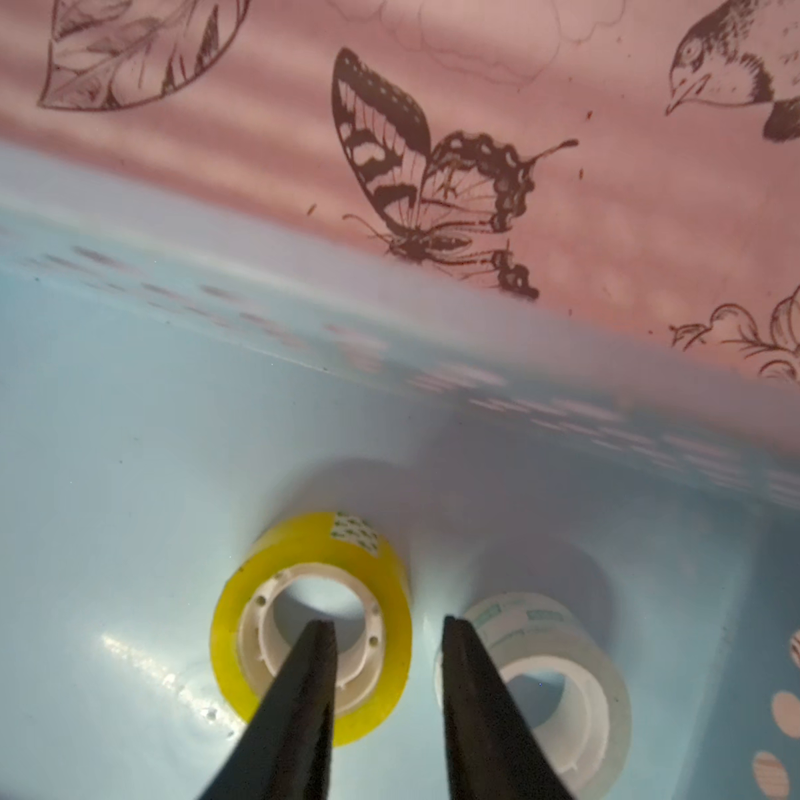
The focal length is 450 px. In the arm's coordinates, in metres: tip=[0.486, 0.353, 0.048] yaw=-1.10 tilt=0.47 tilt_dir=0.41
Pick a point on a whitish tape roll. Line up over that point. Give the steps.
Whitish tape roll: at (535, 640)
Where the gripper would land: (390, 621)
Offset right in the picture ~ 0.037 m
Offset up in the picture ~ -0.007 m
Picture right, in the arm's axes = (cos(yaw), sin(yaw)) = (cos(-1.10), sin(-1.10)) = (0.454, -0.891)
Picture up, in the arm's axes = (-sin(yaw), cos(yaw)) = (0.891, 0.454)
Move = offset right * picture right + offset up * picture up = 0.037 * (0.454, -0.891) + (-0.007) * (0.891, 0.454) = (0.011, -0.036) m
Target = tip + move = (0.486, 0.353) + (0.011, -0.036) = (0.497, 0.317) m
Length of the move = sqrt(0.011**2 + (-0.036)**2) = 0.038 m
Lined up before moving (within 0.02 m)? 0.038 >= 0.02, so no
